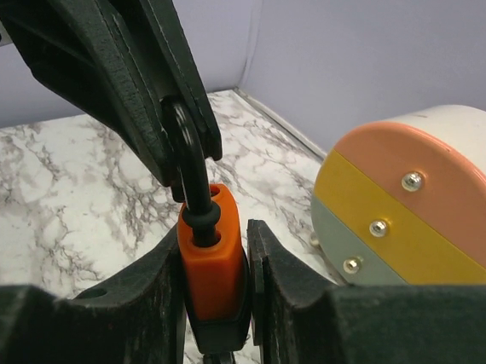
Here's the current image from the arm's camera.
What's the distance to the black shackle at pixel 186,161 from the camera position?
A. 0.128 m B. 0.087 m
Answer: B
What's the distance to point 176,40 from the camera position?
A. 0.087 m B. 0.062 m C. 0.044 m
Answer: A
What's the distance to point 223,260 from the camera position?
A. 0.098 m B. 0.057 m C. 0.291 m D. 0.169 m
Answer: A
